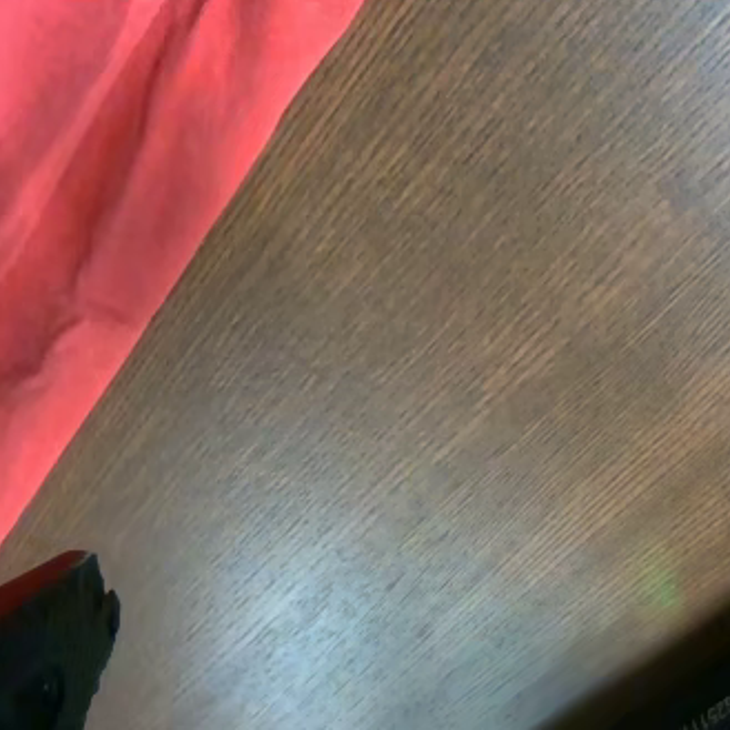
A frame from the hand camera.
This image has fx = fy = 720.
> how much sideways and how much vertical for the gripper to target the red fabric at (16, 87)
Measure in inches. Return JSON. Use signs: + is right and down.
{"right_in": -3.6, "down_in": -2.1}
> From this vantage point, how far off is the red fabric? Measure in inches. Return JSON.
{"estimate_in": 6.0}
